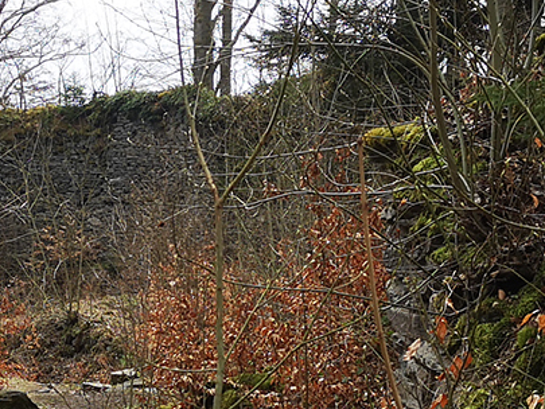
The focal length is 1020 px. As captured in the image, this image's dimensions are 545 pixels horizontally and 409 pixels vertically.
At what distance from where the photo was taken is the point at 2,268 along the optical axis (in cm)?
1695

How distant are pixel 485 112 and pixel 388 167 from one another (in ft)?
2.84

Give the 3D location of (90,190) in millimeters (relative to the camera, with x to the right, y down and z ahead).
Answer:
(-3347, -256, 18292)

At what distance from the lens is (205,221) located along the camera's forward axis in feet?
36.0

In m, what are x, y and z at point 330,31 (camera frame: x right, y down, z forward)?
(0.20, -0.66, 4.07)

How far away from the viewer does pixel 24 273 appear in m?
17.2

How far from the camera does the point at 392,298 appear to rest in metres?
5.76

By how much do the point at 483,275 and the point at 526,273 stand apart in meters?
0.21

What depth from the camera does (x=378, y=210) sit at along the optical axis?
19.2ft

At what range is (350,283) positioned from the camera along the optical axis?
5867mm

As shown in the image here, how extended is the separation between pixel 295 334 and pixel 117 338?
557 cm

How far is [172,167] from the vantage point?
566 inches

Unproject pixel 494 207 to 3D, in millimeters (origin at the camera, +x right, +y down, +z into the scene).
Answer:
(1035, 26, 5100)

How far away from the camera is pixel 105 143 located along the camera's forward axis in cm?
1872

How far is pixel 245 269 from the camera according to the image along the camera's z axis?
8.75m
